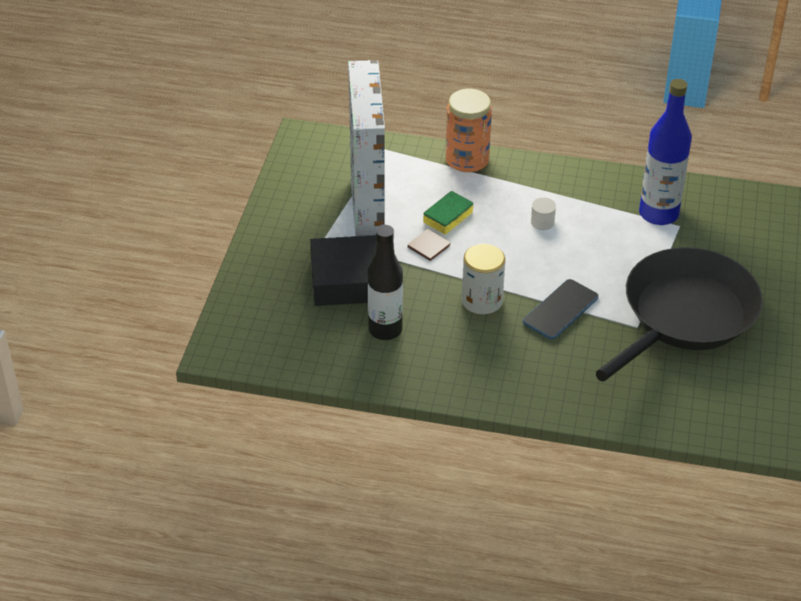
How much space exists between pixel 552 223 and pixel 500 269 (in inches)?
10.44

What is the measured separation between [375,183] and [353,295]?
0.204 metres

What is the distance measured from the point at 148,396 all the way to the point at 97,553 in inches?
18.25

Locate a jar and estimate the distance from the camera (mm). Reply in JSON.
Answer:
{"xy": [468, 130], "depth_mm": 3075}

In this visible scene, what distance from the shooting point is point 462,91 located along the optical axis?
310.0cm

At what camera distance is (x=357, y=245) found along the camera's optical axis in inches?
115.22

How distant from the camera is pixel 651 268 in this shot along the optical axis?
292.5 cm

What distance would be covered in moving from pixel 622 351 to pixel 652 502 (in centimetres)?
100.5

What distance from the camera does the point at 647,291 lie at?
2912 mm

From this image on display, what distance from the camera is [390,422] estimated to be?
3815 millimetres

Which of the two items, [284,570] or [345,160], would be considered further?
[284,570]

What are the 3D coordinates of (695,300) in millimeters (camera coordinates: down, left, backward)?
(-1, -528, -2898)

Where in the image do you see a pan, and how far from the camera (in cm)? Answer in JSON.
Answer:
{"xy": [687, 302], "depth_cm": 289.3}

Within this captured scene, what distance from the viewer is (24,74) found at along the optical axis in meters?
4.782

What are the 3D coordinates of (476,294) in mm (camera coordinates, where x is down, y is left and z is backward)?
(-11, -132, -2842)

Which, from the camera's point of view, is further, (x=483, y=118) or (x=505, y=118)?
(x=505, y=118)

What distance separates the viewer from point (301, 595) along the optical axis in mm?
3465

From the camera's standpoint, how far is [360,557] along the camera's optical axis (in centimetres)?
353.7

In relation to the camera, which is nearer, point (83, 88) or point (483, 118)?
point (483, 118)
